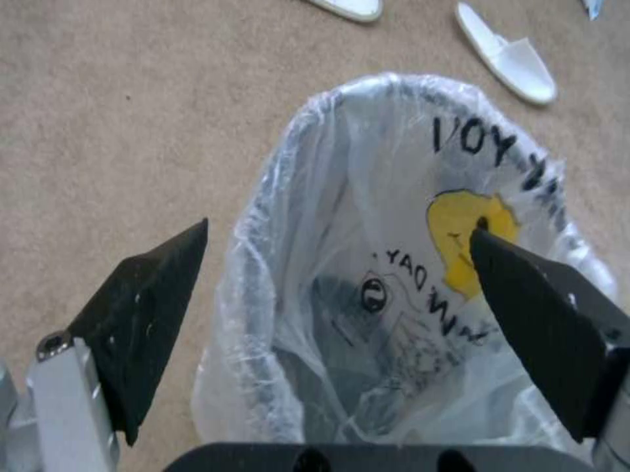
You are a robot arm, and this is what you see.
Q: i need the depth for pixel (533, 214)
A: ~9.4 inches
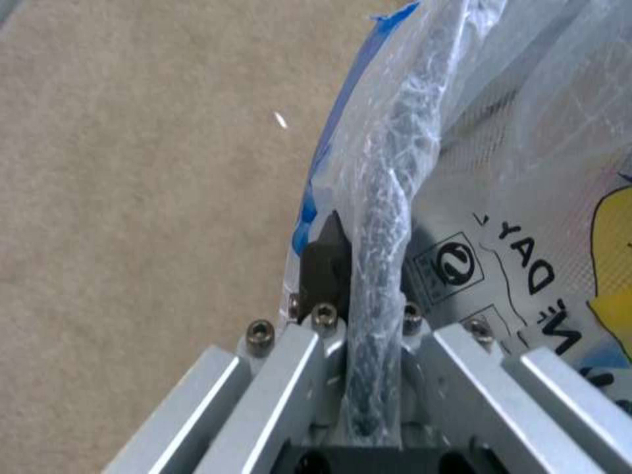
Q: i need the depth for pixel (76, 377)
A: ~14.7 inches
